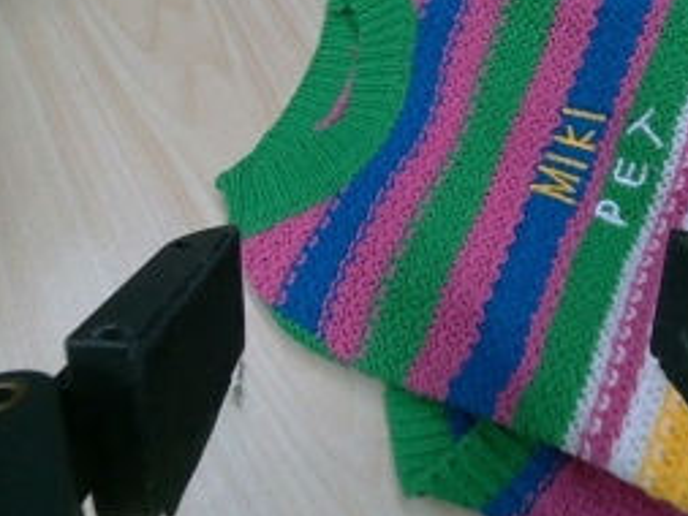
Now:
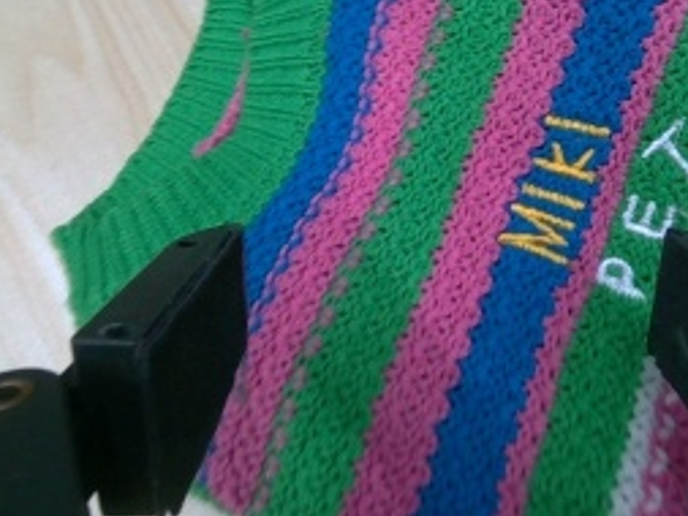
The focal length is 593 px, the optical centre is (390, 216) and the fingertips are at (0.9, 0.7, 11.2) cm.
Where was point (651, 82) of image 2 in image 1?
[633, 85]
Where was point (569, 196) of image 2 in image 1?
[577, 160]
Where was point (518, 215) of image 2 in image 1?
[542, 173]
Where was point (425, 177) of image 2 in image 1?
[479, 147]
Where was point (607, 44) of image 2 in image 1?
[605, 61]
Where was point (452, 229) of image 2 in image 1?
[497, 181]
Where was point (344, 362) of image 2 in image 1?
[421, 262]
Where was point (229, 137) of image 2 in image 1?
[340, 119]
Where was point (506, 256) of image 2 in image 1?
[534, 199]
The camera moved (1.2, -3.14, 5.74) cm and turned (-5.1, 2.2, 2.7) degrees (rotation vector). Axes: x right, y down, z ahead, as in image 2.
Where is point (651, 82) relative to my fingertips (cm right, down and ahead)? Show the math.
Same point in image 1: (633, 85)
Lens distortion: small
With the camera's turn undone = (633, 85) rotated by (5.1, -2.2, -2.7) degrees = (605, 20)
Shift in y = 20 - 82 = -62 px
Pixels from centre = 20 - 216 = -196 px
Depth = (focal length * move down - pixels from centre * move ahead) / shift = (593 * (-3.14) - (-196) * 5.74) / (-62) = (-1862.02 - (-1125.04)) / (-62) = -736.98 / (-62) = 11.9 cm
Right of the camera = (x - centre x) * depth / focal length = (651 - 390) * 11.9 / 593 = 5.2 cm
Down from the camera = (y - centre y) * depth / focal length = (82 - 216) * 11.9 / 593 = -2.7 cm
From the fingertips = (right, down, depth) - fingertips = (5.2, -2.7, 11.9) - (0.9, 0.7, 11.2) = (4.3, -3.4, 0.7) cm
Between the fingers? no
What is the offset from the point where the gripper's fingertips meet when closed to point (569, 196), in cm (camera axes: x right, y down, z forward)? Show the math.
Same point in image 1: (577, 160)
Lens distortion: small
With the camera's turn undone = (577, 160) rotated by (5.1, -2.2, -2.7) degrees = (550, 99)
Shift in y = 99 - 196 = -97 px
Pixels from centre = 99 - 216 = -117 px
Depth = (focal length * move down - pixels from centre * move ahead) / shift = (593 * (-3.14) - (-117) * 5.74) / (-97) = (-1862.02 - (-671.58)) / (-97) = -1190.44 / (-97) = 12.3 cm
Right of the camera = (x - centre x) * depth / focal length = (569 - 390) * 12.3 / 593 = 3.7 cm
Down from the camera = (y - centre y) * depth / focal length = (196 - 216) * 12.3 / 593 = -0.4 cm
From the fingertips = (right, down, depth) - fingertips = (3.7, -0.4, 12.3) - (0.9, 0.7, 11.2) = (2.8, -1.1, 1.1) cm
Between the fingers? maybe
